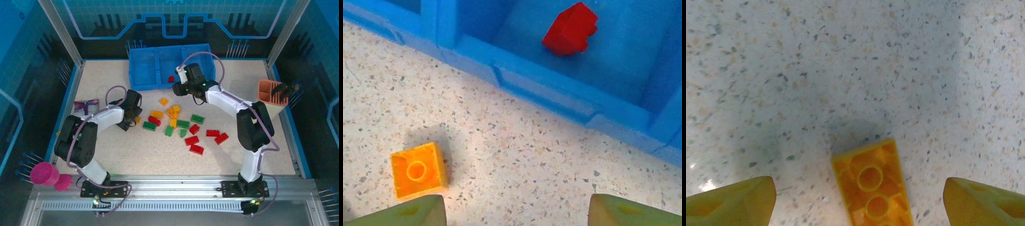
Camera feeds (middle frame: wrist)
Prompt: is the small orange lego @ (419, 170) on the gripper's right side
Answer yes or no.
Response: no

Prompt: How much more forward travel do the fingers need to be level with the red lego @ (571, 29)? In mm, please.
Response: approximately 157 mm

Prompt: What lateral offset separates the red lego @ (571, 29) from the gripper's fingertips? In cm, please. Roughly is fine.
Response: 4 cm right

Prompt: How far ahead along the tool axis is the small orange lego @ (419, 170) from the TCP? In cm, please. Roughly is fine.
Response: approximately 10 cm

